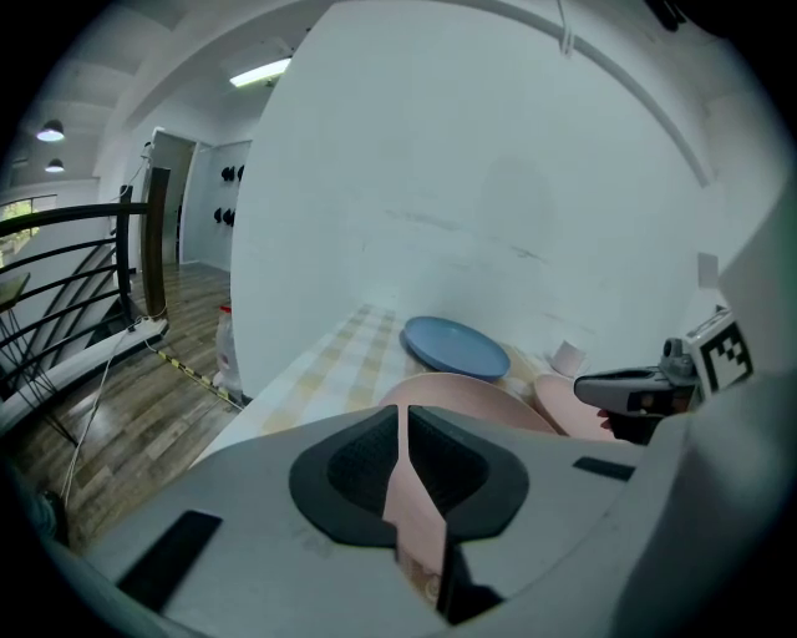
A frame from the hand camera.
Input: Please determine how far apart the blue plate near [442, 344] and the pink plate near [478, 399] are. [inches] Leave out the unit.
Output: 7.4
